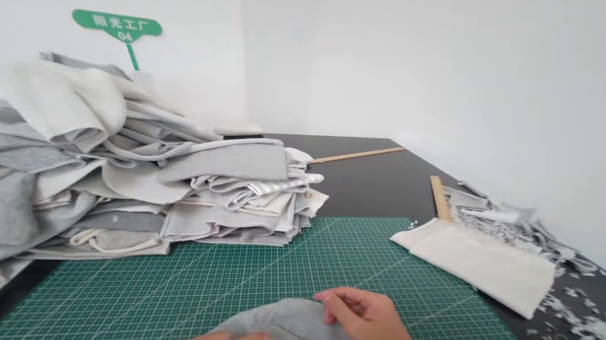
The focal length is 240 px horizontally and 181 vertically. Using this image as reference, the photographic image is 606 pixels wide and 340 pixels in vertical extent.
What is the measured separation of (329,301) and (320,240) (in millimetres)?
177

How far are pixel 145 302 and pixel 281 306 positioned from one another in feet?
0.585

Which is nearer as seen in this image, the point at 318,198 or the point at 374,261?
the point at 374,261

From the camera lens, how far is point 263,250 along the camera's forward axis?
14.86 inches

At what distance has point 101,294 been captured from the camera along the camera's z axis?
274 millimetres

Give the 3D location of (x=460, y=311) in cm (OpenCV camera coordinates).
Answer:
(21.9, 25.7, 28.7)

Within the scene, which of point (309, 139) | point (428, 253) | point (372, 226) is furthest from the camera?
point (309, 139)

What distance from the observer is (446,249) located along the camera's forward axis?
38.7 cm

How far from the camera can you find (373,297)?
22.9 cm

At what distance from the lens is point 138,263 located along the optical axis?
329 mm

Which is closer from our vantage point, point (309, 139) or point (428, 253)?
point (428, 253)

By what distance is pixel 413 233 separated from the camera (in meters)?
0.434

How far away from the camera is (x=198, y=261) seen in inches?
13.44

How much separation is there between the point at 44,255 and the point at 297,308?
39.3 cm

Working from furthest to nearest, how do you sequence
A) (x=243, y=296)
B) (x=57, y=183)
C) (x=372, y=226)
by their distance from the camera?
(x=372, y=226) → (x=57, y=183) → (x=243, y=296)

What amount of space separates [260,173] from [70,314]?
334 millimetres

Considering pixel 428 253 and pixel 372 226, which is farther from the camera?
pixel 372 226

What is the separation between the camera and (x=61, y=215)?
32.9 centimetres

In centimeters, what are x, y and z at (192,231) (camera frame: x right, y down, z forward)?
(-18.0, 13.1, 36.5)

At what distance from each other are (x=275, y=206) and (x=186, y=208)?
168 millimetres

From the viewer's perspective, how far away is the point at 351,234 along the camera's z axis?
436 millimetres

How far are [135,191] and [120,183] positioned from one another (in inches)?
1.01

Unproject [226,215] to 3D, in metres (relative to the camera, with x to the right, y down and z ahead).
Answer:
(-0.122, 0.095, 0.364)
